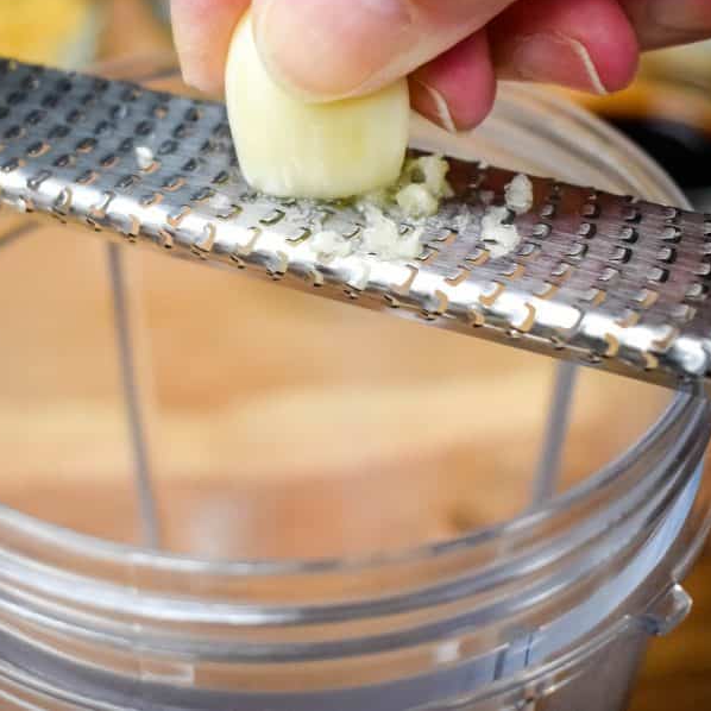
The range from the camera to the peeled garlic clove is 205 mm.
